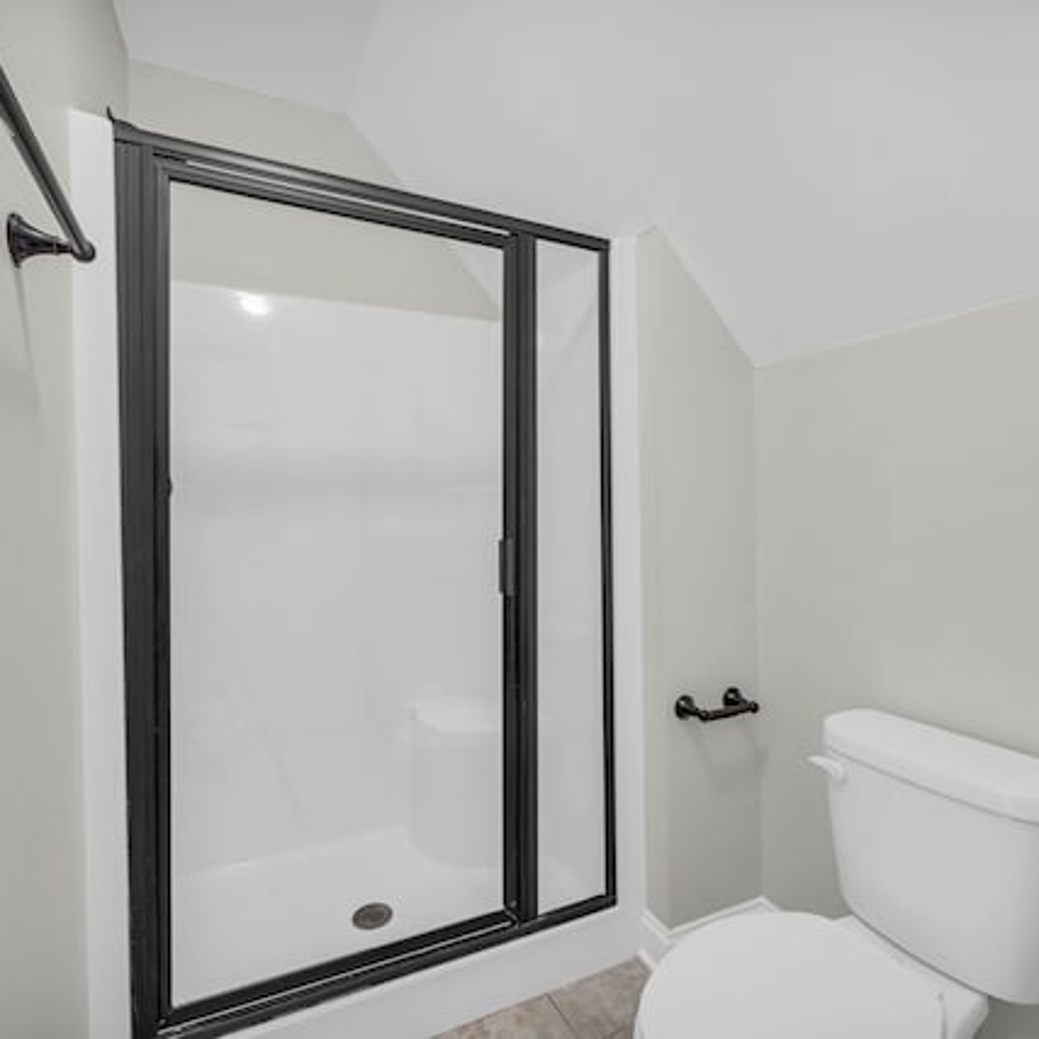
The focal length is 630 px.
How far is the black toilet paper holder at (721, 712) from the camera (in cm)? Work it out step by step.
Edges: (675, 715), (756, 701)
Actual size ≈ 20.9 cm
Size in pixels = √((756 - 675)² + (715 - 701)²) = 82 px
Depth = focal length · actual size / size in pixels = 630 · 20.9 / 82 = 160.6 cm
